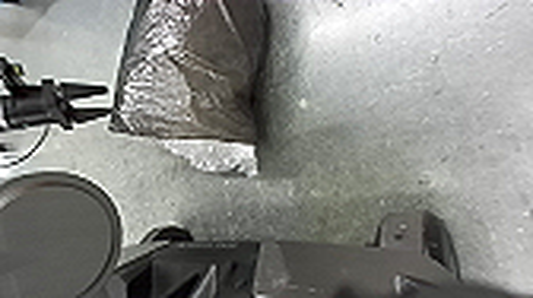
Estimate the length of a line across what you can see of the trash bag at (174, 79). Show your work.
Real size ~ 21.3 cm
Endpoints: (119, 74), (252, 87)
Apparent size = sqrt((252 - 119)**2 + (87 - 74)**2) = 134 px
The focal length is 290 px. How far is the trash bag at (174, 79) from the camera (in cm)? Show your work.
Depth = focal length * real size / apparent size = 290 * 21.3 / 134 = 46.1 cm
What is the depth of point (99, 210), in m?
0.294
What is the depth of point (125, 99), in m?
0.456
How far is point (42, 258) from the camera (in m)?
0.254
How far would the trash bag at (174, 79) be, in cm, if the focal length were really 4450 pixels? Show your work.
Depth = focal length * real size / apparent size = 4450 * 21.3 / 134 = 707.4 cm
